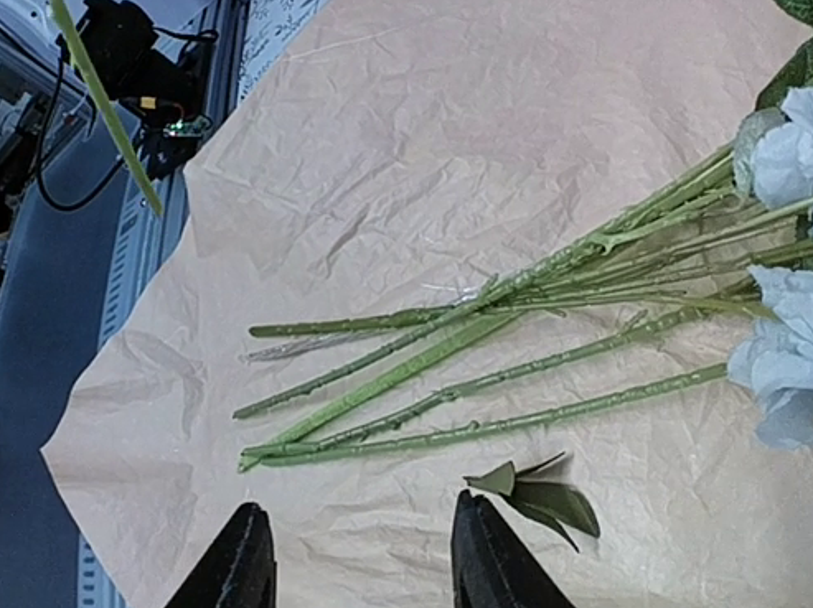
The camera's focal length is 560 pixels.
how far to the dark green leaf @ x=497, y=480 from the fingertips
1) 56 millimetres
2) 240 millimetres
3) 27 millimetres
4) 116 millimetres
4
need to line the fingers up with the wrapping paper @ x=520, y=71, which way, left or right?
1) right
2) left
1
How far in front of the end effector tip, along its axis, is the blue bloom @ x=808, y=363?
1) 46 millimetres
2) 66 millimetres
3) 32 millimetres
4) 94 millimetres
3
To get the wrapping paper straight ahead of the gripper, up or down in its camera view?
1) up
2) down
1
Along the approach direction, how far must the gripper still advance to reach the wrapping paper?
1) 479 millimetres
2) 60 millimetres
3) 120 millimetres
4) 240 millimetres
4
What left-right shift would put the TCP in line with the blue bloom @ x=808, y=363?
1) right: 128 millimetres
2) left: 128 millimetres
1
I'd like to know the vertical offset, gripper frame, from my fingers' line to the blue bloom @ x=808, y=363. (in millimetres)
Up: 3 millimetres
